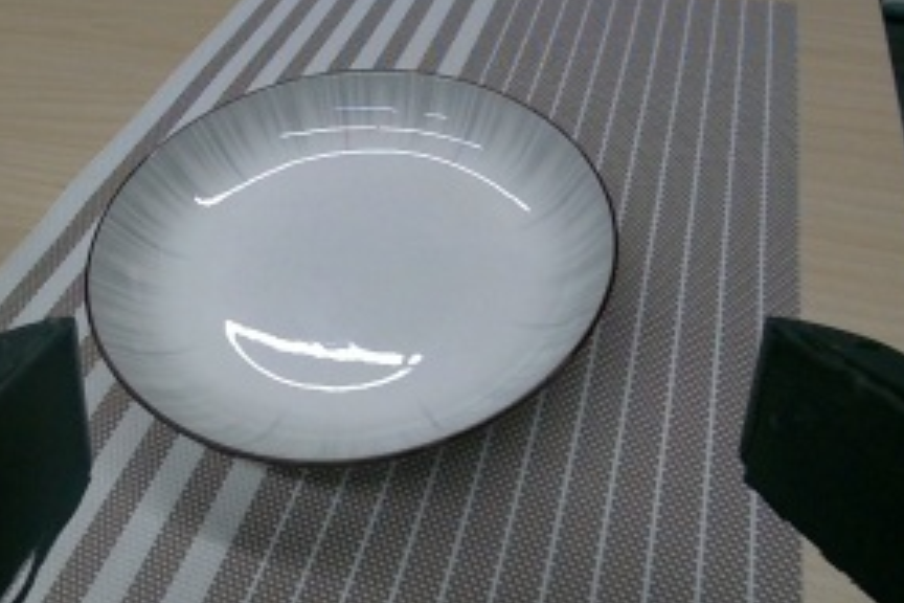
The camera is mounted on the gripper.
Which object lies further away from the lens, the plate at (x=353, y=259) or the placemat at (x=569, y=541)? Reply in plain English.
Between the plate at (x=353, y=259) and the placemat at (x=569, y=541), the more distant from the lens is the plate.
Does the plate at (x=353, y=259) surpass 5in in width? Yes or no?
yes
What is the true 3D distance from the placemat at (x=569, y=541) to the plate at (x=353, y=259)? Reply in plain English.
Measured in 3D, the distance from the placemat at (x=569, y=541) to the plate at (x=353, y=259) is 12.9cm.
